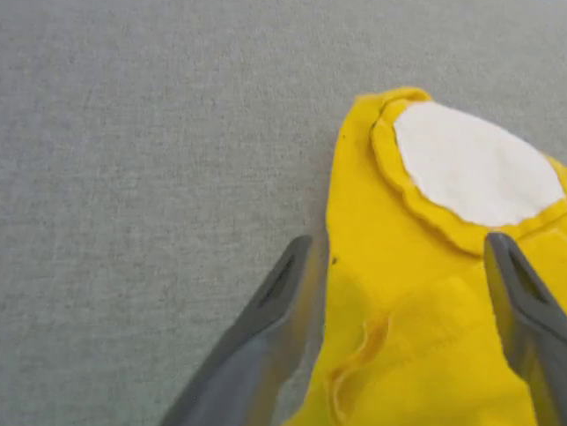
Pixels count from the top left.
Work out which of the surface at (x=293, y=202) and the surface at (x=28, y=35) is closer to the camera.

surface at (x=293, y=202)

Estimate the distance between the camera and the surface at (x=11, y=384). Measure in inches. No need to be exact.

6

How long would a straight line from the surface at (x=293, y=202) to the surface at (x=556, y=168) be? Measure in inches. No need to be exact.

5

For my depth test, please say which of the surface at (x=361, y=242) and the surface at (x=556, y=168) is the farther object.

surface at (x=556, y=168)

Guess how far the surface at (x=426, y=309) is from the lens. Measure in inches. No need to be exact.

5

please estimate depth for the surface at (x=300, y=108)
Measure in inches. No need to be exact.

8

